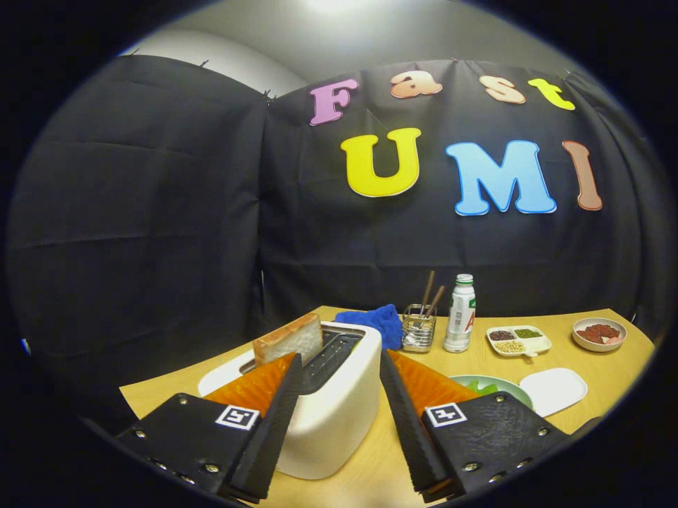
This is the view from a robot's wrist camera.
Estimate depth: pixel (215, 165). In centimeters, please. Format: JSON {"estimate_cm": 84.8}
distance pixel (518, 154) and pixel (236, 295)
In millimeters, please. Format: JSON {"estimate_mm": 1311}
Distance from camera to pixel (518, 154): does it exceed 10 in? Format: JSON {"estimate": true}
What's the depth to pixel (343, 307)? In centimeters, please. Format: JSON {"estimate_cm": 88.1}
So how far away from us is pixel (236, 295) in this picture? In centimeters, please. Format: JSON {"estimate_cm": 97.5}
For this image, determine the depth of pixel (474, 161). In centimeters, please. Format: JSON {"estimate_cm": 62.0}
